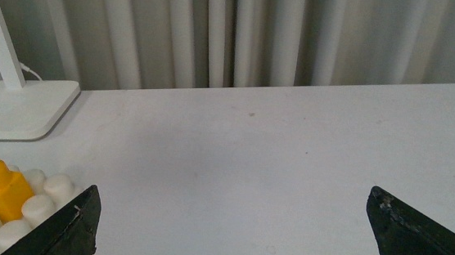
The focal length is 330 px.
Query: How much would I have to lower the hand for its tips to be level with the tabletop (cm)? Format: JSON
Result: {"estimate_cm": 18.0}
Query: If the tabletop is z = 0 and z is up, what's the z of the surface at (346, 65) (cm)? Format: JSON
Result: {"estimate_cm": 2.3}
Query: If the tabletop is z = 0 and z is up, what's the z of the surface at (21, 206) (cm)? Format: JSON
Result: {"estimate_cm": 3.1}
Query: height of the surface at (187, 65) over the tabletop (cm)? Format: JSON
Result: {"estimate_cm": 3.1}
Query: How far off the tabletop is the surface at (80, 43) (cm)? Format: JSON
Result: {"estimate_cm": 6.9}
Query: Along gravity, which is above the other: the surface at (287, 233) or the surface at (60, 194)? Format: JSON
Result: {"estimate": "surface at (60, 194)"}
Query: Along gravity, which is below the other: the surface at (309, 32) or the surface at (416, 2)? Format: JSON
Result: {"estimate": "surface at (309, 32)"}
